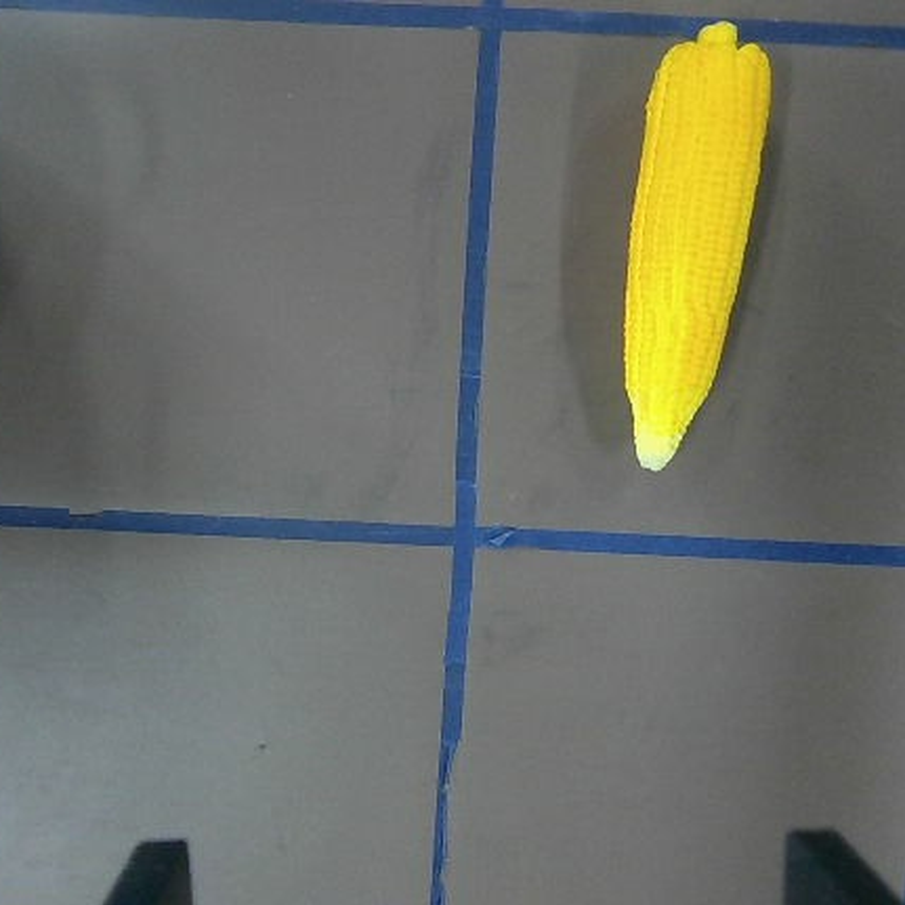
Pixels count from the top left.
What lateral and vertical jog brings the TCP onto the line toward the corn located at (696, 229), in mm? 104 mm right and 146 mm up.
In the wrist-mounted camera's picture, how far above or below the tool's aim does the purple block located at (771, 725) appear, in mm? No purple block visible.
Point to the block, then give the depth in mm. Not found.
